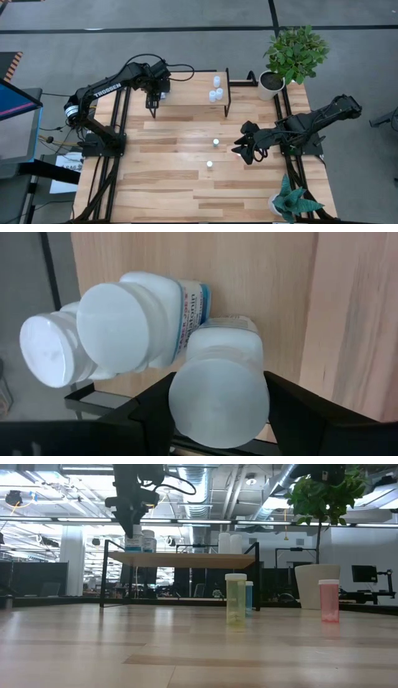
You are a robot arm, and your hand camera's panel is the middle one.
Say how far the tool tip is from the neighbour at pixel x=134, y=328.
It measures 2.1in.
